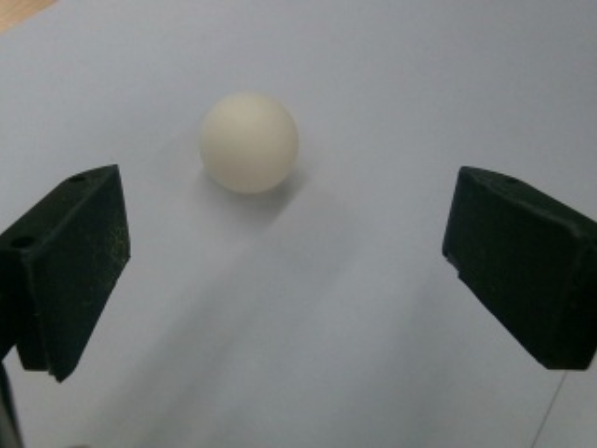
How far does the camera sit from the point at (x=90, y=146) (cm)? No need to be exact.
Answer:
17
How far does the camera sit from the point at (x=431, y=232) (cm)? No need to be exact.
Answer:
18
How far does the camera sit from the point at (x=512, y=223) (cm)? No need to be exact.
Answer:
9
